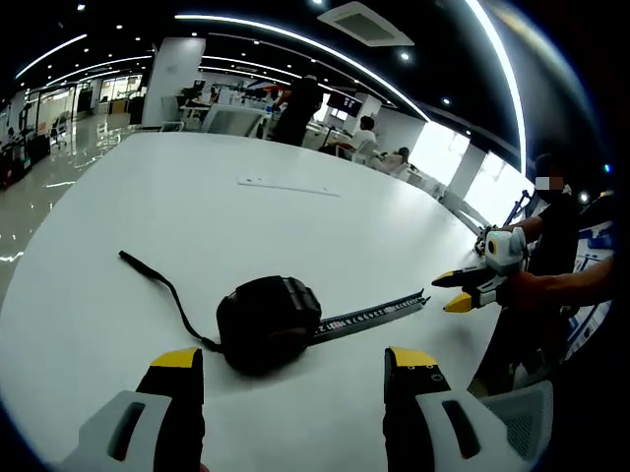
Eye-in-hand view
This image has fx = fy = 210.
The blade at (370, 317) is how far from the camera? The range from the camera to the blade at (370, 317) is 25.7 centimeters.
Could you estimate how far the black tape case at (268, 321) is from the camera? In camera coordinates, the black tape case at (268, 321) has a depth of 13.7 centimeters.
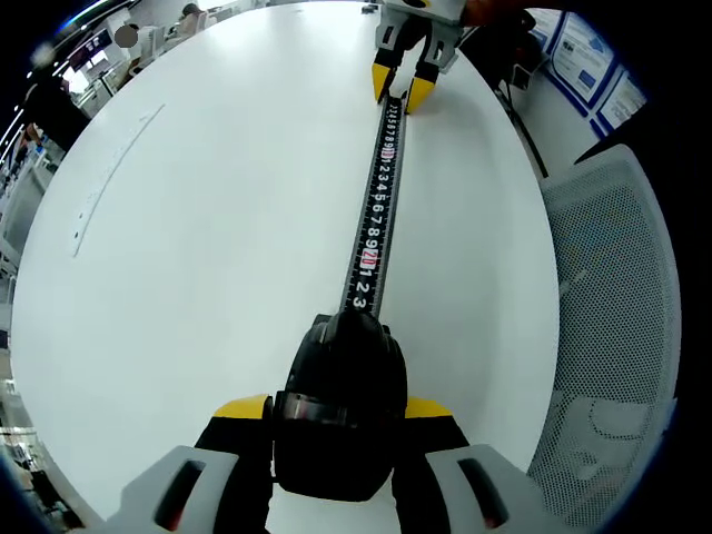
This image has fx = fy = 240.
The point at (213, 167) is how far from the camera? The range from the camera to the point at (213, 167) is 18.8 centimeters.
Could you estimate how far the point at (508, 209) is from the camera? In camera coordinates, the point at (508, 209) has a depth of 17.8 centimeters.
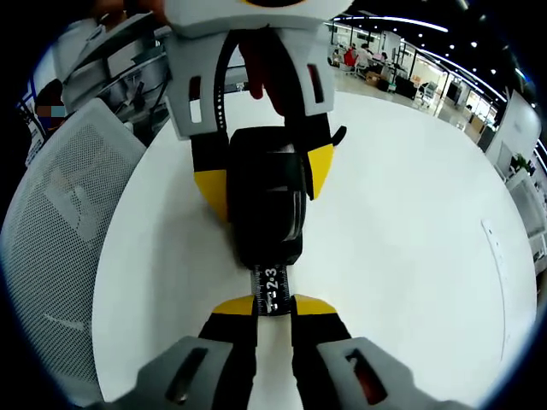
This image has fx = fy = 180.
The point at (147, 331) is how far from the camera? The range from the camera to the point at (147, 331) is 9.9 centimeters.
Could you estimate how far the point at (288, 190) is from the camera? In camera coordinates, the point at (288, 190) has a depth of 9.4 centimeters.
